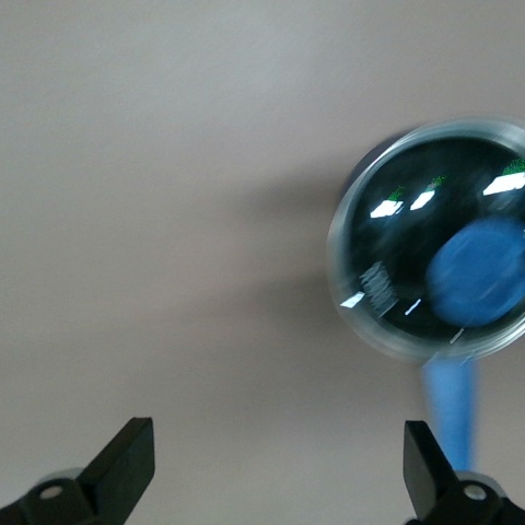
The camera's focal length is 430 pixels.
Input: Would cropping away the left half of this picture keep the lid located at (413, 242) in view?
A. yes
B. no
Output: A.
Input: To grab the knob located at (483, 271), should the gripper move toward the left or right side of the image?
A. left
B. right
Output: B.
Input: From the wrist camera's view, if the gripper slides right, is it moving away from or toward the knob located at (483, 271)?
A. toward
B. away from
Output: A.
